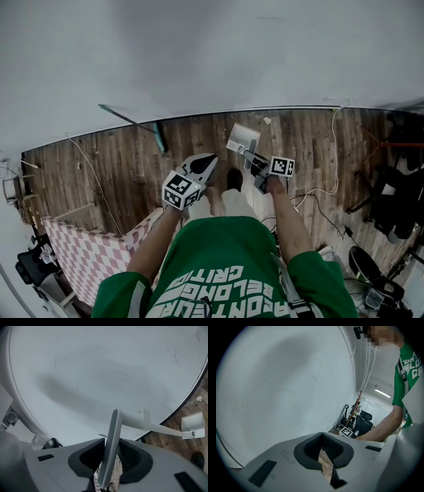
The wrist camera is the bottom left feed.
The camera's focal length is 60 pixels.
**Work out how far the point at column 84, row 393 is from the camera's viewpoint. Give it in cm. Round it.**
40

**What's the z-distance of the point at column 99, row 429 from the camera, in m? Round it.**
0.72

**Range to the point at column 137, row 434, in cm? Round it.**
76

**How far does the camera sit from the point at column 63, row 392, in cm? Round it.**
42

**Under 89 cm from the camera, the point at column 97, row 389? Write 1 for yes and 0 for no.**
1

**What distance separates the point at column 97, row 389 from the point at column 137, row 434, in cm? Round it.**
82

